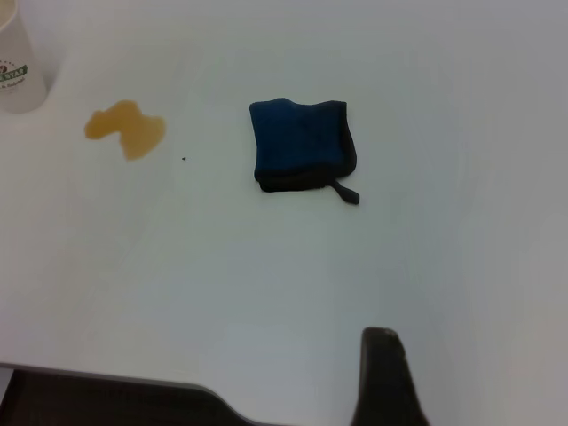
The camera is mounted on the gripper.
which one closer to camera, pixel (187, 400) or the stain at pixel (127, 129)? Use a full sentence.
Measured from the camera, the closer of pixel (187, 400) and the stain at pixel (127, 129) is pixel (187, 400).
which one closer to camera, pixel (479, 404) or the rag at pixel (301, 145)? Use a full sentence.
Measured from the camera, the closer of pixel (479, 404) and the rag at pixel (301, 145) is pixel (479, 404).
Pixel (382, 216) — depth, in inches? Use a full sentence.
From the viewpoint of this photo, pixel (382, 216) is 21.4 inches away.
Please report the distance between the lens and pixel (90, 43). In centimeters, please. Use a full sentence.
Pixel (90, 43) appears at a camera distance of 70.6 centimeters.
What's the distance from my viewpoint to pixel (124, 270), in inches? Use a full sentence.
Pixel (124, 270) lies at roughly 20.8 inches from the camera.
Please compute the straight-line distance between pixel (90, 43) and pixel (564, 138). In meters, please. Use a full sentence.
From pixel (90, 43) to pixel (564, 138) it is 0.582 meters.
